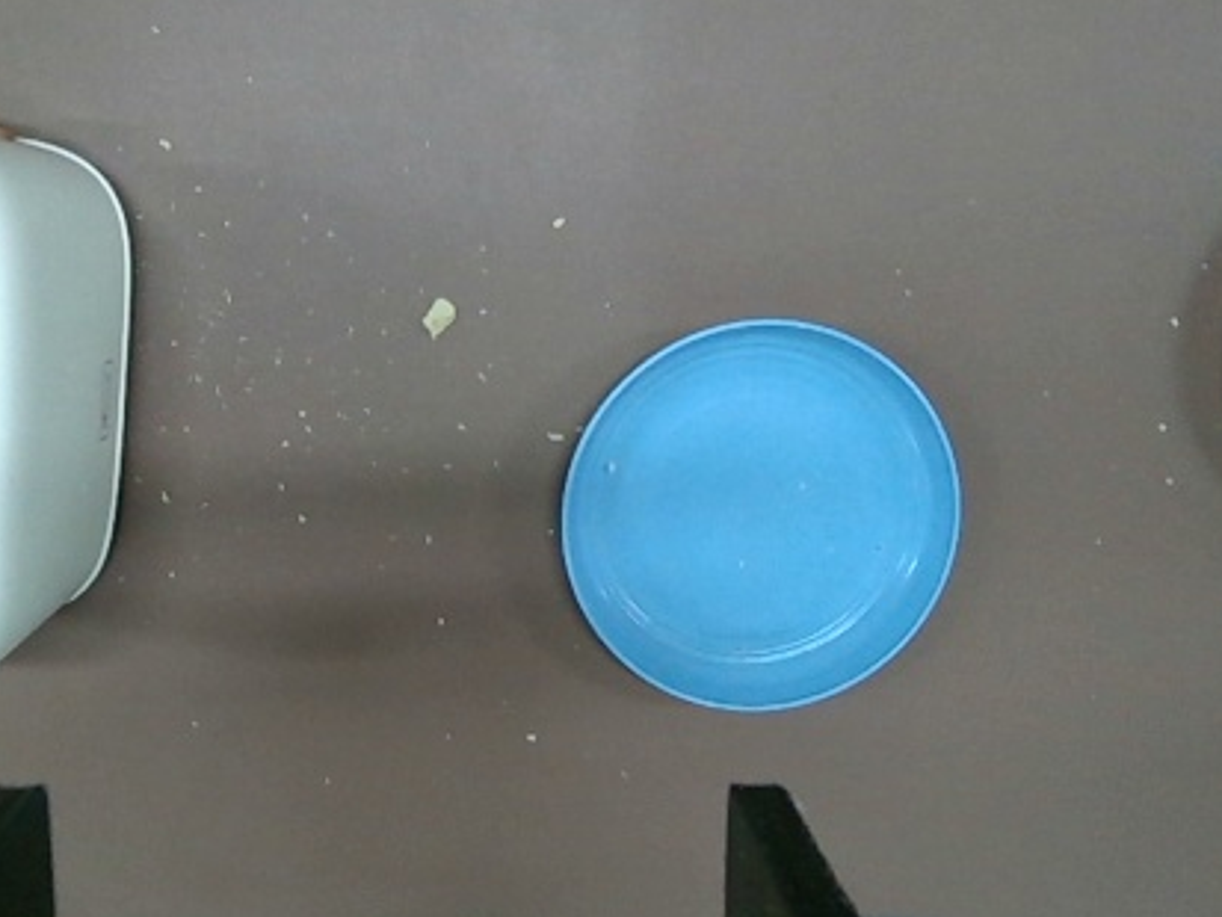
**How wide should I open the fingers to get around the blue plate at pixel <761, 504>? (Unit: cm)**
19.6 centimeters.

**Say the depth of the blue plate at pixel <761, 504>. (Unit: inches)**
22.9 inches.

